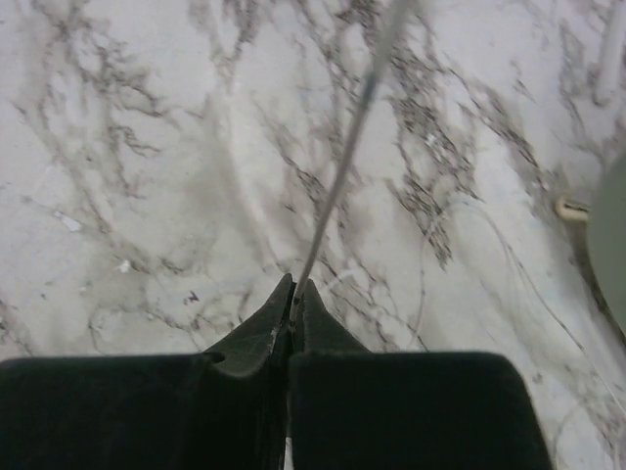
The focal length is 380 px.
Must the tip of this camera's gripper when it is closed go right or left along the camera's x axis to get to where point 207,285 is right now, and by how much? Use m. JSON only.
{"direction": "left", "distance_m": 0.063}

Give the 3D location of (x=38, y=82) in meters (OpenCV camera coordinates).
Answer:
(-0.177, -0.099, 0.242)

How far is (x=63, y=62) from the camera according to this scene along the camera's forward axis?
0.245 metres

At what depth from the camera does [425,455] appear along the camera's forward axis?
0.094ft

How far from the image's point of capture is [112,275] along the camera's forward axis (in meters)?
0.238

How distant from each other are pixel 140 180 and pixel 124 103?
2.07 inches

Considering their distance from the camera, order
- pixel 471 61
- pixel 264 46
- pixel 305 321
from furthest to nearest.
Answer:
pixel 471 61 → pixel 264 46 → pixel 305 321

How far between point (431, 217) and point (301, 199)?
0.303ft

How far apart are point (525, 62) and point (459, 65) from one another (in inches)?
2.18

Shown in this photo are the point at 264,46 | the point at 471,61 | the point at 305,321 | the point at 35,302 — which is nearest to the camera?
the point at 305,321

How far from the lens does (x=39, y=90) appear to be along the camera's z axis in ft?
0.792

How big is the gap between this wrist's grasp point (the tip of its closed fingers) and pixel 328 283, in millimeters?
107

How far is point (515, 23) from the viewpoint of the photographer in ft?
0.960

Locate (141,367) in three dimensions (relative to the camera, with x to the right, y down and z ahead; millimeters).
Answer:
(-15, 11, 33)

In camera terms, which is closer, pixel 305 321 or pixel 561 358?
pixel 305 321

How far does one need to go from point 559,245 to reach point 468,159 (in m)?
0.094

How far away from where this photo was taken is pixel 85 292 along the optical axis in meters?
0.234

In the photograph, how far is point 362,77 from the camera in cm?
27.2

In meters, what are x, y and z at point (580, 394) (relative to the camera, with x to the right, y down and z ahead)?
(0.190, 0.112, 0.272)

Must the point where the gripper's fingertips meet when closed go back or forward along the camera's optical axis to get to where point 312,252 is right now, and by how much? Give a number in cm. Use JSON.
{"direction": "forward", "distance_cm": 10.5}

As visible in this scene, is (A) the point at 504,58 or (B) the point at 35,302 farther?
(A) the point at 504,58

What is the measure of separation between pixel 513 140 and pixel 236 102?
203 millimetres

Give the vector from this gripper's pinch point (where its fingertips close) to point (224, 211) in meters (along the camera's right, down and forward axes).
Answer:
(-0.054, -0.036, 0.101)

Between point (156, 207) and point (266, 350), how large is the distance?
19.3 cm

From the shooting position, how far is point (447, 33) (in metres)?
0.284

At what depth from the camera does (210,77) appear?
0.257 m

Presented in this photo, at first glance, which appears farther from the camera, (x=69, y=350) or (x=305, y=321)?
(x=69, y=350)
